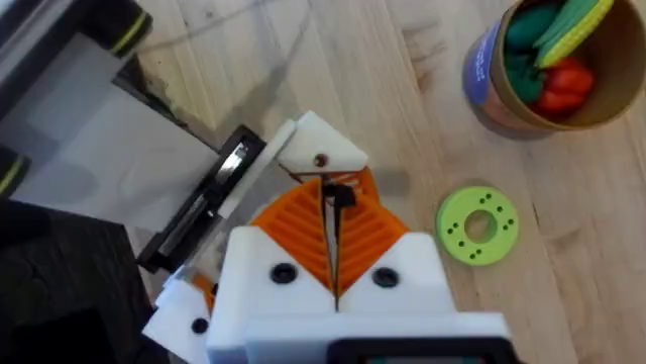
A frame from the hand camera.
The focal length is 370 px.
Comparing how far the bucket located at [541, 70] and the spot at [474, 128] are from the camera, the nearer is the bucket located at [541, 70].
Looking at the spot at [111, 323] and the green disc located at [475, 224], the camera sits closer to the green disc located at [475, 224].
As the crow flies, the bucket located at [541, 70] to the spot at [307, 163] is 27 cm.
